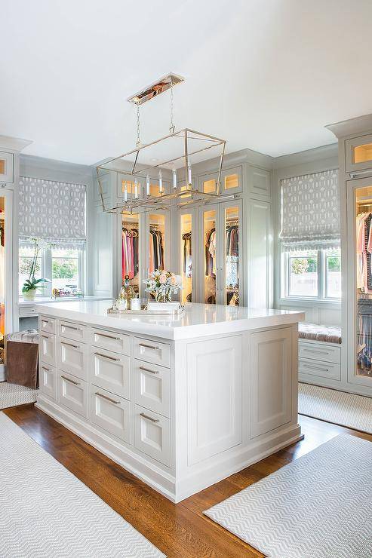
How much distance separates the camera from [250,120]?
4105mm

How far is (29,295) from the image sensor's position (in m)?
4.99

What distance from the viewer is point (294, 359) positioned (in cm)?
291

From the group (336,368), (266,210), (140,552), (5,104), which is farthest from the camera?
(266,210)

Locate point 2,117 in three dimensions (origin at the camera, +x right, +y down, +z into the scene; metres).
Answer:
(-1.84, -1.63, 3.97)

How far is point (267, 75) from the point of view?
315 centimetres

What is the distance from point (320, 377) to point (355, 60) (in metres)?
3.16

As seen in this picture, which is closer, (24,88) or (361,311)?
(24,88)

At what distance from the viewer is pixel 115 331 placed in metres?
2.69

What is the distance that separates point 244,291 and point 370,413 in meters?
2.14

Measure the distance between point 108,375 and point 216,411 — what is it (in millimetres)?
827

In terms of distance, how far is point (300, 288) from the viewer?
17.7 feet

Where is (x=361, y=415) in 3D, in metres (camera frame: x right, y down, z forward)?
(1.54, 1.20, 3.47)

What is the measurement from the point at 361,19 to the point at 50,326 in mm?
3247

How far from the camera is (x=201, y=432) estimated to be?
7.59 ft

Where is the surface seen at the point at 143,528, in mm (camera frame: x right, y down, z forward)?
(-206, 1220, 1929)

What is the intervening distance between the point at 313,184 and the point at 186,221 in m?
1.89

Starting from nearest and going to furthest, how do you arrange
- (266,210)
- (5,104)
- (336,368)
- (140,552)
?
1. (140,552)
2. (5,104)
3. (336,368)
4. (266,210)

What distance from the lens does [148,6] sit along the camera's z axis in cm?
229

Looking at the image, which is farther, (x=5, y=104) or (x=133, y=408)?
(x=5, y=104)

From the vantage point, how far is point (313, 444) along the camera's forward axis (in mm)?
2881

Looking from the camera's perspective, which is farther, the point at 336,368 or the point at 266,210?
the point at 266,210

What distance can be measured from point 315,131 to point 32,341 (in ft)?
12.8
